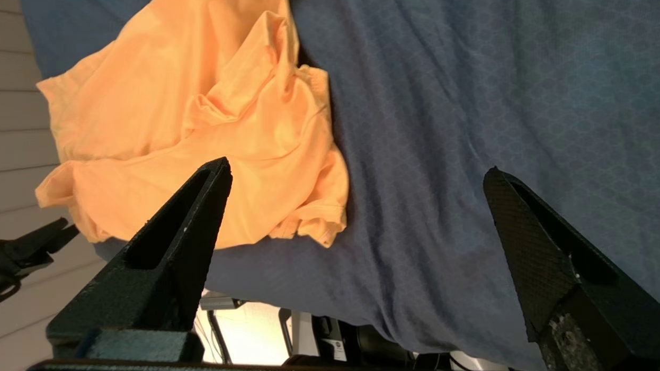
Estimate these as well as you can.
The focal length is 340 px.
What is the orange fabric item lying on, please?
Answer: A dark blue cloth
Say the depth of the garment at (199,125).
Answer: roughly 35.8 cm
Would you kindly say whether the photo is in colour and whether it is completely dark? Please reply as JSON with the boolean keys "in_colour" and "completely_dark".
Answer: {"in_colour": true, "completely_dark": false}
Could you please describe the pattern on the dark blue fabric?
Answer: A faint honeycomb-like pattern
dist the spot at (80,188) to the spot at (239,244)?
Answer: roughly 33.6 cm
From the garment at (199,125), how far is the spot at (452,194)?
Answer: roughly 26.1 cm
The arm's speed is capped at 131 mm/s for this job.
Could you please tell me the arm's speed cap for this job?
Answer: 131 mm/s
